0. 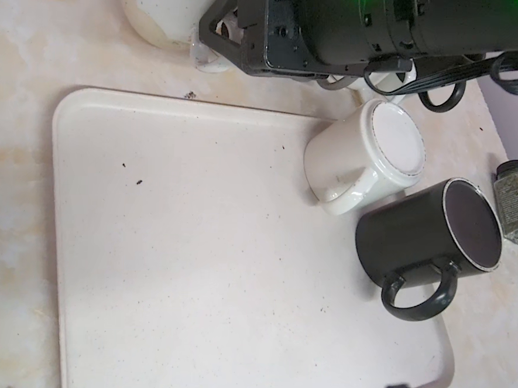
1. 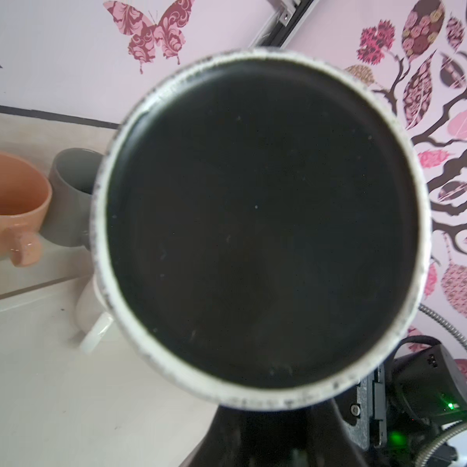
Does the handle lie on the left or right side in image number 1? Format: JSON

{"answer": "left"}

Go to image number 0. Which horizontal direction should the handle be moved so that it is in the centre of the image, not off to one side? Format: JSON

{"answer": "left"}

